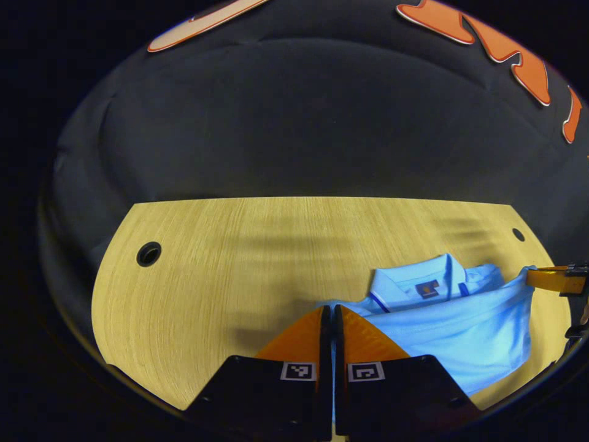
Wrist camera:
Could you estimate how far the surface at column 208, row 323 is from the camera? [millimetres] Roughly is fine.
Looks like 197 mm.
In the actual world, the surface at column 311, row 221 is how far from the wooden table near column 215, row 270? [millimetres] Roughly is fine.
They're about 177 mm apart.
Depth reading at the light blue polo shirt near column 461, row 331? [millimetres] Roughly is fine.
The camera is 145 mm from the light blue polo shirt near column 461, row 331.
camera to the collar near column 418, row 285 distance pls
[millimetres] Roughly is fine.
Somewhere near 216 mm.
